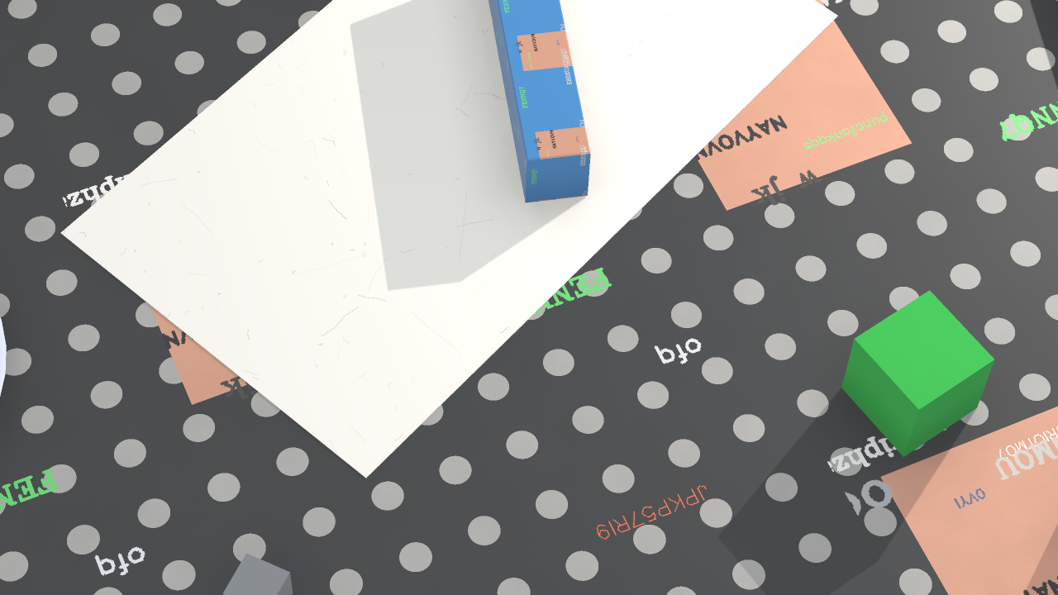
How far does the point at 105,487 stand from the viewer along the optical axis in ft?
4.461

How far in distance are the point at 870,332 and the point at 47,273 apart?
0.483 meters

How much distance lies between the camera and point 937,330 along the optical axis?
1.360 metres

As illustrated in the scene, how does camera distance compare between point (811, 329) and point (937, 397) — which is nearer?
point (937, 397)

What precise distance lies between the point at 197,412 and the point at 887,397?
39.1 cm

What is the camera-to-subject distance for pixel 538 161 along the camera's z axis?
1429mm

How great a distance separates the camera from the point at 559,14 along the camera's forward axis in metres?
1.483

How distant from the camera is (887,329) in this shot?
1.360 metres

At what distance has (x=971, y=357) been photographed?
1.351 metres

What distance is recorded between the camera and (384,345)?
4.630 ft

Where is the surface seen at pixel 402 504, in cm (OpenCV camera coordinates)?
(-7.1, 11.6, 135.8)

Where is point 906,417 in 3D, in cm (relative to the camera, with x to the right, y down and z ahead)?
(21.0, 6.7, 135.1)

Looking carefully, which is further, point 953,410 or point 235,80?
point 235,80

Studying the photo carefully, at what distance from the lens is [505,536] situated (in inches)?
53.10

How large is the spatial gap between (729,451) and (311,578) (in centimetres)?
24.7

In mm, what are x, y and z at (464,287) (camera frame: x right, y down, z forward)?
(-38, -6, 1433)

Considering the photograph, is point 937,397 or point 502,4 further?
point 502,4

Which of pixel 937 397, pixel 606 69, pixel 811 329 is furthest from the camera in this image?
pixel 606 69

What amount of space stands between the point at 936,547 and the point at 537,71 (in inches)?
14.57

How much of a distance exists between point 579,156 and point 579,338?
10.8 cm

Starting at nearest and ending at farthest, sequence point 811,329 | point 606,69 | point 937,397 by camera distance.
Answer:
point 937,397
point 811,329
point 606,69

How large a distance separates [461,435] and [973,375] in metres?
0.289

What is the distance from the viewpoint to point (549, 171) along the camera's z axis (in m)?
1.440
